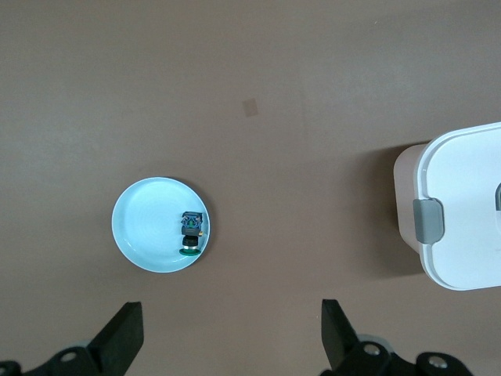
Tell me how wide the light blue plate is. Roughly 7.2in.
